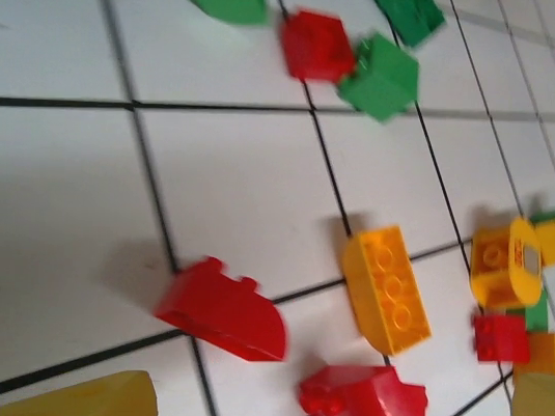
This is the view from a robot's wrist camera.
Question: If the yellow lego located at (x=384, y=293) and the orange lego located at (x=550, y=232) were towed in a line straight toward the camera, would the orange lego located at (x=550, y=232) be in front?
Answer: no

Question: After rotating the picture a whole turn, is the orange lego located at (x=550, y=232) on the right or left of the yellow lego located at (x=384, y=293)?
Answer: right

Question: A vertical partition drawn in the image halfway between the orange lego located at (x=550, y=232) and the yellow lego located at (x=384, y=293) splits the picture in two. Which part holds the orange lego located at (x=550, y=232): left or right?
Answer: right

Question: If the picture were mirrored top-to-bottom, would the green brick located at (x=382, y=87) then sit nearer the top edge than the orange lego located at (x=550, y=232)?
Answer: no

